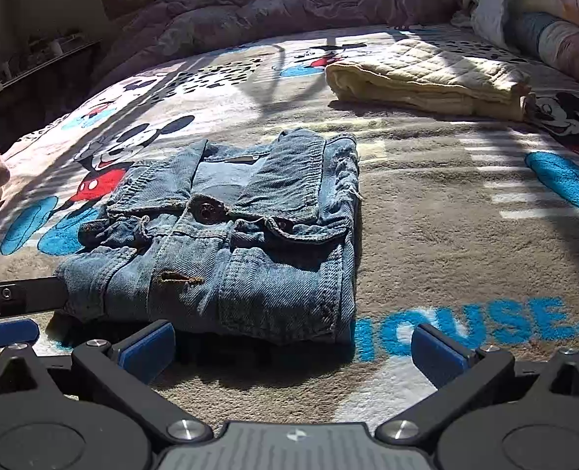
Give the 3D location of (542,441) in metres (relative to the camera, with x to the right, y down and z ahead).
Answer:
(0.043, 0.035, 0.044)

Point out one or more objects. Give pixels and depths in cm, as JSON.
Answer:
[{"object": "purple duvet", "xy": [289, 0], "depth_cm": 123.6}]

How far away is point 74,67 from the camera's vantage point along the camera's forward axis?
162.8 centimetres

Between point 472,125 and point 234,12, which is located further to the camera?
point 234,12

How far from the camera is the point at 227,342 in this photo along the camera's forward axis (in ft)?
0.658

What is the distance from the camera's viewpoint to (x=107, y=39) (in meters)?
1.569

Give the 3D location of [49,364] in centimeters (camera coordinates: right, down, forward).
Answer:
(-6.0, 3.2, 7.3)

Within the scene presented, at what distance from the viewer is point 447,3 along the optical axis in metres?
1.055

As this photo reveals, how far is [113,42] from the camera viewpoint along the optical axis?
5.092ft

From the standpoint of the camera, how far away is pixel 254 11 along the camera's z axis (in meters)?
1.257

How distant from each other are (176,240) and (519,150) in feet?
1.073

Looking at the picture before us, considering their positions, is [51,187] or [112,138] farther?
[112,138]

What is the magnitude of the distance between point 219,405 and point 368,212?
175mm

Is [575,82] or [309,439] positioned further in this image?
[575,82]

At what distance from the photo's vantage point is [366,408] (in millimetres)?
156

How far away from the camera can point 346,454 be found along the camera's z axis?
0.050 meters

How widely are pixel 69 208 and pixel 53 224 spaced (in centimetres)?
3.2

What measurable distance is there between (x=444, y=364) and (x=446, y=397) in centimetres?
3.6
